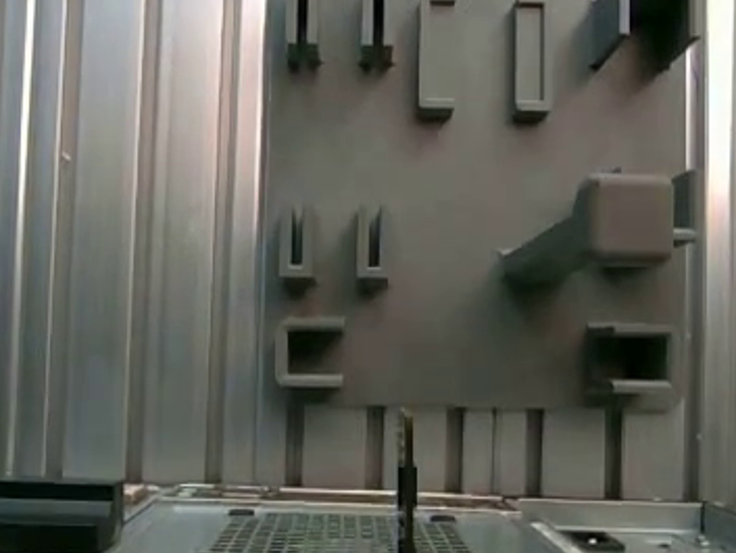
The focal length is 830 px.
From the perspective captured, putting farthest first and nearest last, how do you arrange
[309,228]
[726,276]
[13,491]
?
1. [726,276]
2. [309,228]
3. [13,491]

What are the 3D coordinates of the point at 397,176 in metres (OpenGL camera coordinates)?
(0.014, 0.049, -0.413)

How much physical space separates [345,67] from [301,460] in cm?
19.5

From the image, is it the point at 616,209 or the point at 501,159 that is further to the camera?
the point at 501,159

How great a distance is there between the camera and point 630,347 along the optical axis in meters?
0.39

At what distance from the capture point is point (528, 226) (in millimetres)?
412

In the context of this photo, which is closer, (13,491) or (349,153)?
(13,491)

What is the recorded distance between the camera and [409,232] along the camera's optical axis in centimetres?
41.1

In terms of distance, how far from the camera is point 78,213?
1.351 feet

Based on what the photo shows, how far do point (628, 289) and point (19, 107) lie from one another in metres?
0.32

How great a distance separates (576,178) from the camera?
0.41 metres

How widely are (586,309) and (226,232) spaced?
0.18 m

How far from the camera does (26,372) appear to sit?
1.319 feet

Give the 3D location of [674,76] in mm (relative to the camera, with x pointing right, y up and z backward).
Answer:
(153, 100, -425)

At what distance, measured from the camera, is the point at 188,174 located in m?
0.41

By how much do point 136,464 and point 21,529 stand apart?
15.1 centimetres

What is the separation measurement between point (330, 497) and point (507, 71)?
22.5 centimetres

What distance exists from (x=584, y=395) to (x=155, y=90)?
261mm

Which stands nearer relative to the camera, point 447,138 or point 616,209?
point 616,209

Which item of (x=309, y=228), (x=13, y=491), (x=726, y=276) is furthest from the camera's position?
(x=726, y=276)

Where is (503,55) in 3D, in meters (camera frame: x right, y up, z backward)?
(0.067, 0.109, -0.421)

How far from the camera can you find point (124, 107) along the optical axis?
1.372 ft

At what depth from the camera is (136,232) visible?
411 mm
